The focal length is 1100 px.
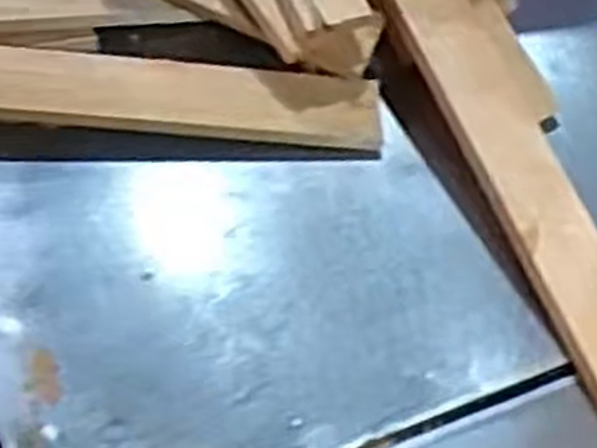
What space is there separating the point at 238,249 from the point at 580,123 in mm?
360

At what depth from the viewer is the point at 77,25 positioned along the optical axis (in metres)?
0.987

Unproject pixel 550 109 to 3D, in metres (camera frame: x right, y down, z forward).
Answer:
(0.233, -0.107, 1.040)

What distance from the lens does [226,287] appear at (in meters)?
0.912

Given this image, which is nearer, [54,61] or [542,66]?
[54,61]

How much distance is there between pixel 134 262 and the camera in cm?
91.9

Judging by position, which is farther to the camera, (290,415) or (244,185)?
(244,185)

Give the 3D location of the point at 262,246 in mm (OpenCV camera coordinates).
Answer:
(-31, 19, 934)

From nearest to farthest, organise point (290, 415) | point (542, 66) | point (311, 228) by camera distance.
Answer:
point (290, 415) → point (311, 228) → point (542, 66)

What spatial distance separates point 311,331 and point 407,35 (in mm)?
280

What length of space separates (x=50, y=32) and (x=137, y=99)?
10.8cm

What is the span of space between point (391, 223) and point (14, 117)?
34.3 centimetres

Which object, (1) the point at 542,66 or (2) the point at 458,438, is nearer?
(2) the point at 458,438

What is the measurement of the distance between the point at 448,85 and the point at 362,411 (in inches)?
11.50

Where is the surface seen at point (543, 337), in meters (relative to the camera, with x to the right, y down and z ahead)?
(0.200, 0.092, 0.928)

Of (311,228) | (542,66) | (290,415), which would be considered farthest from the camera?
(542,66)

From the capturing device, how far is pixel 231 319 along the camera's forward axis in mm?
898

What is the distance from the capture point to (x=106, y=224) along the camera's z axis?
93.4cm

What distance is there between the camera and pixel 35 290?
2.944 ft

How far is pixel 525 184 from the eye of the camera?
0.927m

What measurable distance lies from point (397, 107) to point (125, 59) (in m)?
0.251

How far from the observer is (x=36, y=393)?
0.832 metres

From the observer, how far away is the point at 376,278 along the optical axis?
94.1cm
